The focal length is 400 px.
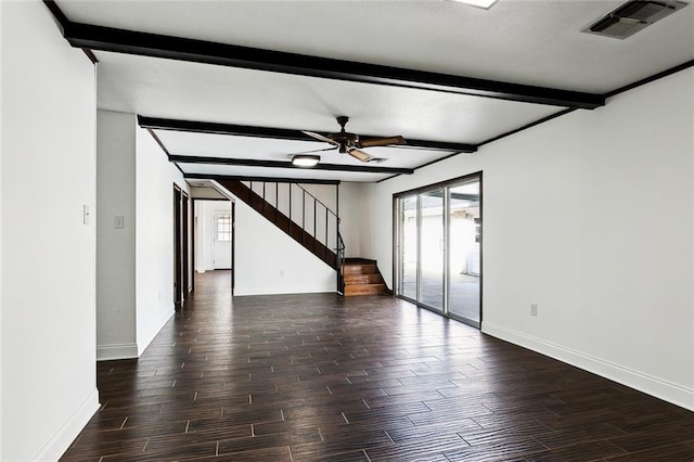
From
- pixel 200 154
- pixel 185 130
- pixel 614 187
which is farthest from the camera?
pixel 200 154

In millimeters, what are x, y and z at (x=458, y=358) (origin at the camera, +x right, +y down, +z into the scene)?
(1159, 1328, 4160)

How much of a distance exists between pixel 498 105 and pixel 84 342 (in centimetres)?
405

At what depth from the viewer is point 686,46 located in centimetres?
272

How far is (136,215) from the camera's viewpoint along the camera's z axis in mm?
4105

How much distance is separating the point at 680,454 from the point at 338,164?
19.0 feet

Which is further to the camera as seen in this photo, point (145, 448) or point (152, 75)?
point (152, 75)

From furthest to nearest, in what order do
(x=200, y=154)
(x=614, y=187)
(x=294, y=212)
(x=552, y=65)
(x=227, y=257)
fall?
(x=227, y=257) > (x=294, y=212) > (x=200, y=154) > (x=614, y=187) > (x=552, y=65)

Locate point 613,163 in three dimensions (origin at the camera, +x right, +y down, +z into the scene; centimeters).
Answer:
(238, -61, 357)

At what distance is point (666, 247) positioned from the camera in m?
3.13

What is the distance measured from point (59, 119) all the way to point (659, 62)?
409cm

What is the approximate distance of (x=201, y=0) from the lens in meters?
2.16

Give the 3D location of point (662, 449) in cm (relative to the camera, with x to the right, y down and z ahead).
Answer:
(189, 131, 240)

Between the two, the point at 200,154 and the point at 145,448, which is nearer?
the point at 145,448

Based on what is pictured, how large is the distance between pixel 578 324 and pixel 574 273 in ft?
1.64

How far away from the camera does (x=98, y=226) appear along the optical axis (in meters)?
3.99

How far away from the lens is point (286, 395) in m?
3.19

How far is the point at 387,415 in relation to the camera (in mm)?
2822

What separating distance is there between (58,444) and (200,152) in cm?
456

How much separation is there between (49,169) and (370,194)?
7.82 metres

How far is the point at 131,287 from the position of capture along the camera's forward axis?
4.07 meters

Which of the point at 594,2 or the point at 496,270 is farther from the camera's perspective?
the point at 496,270

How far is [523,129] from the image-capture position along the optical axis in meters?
4.70
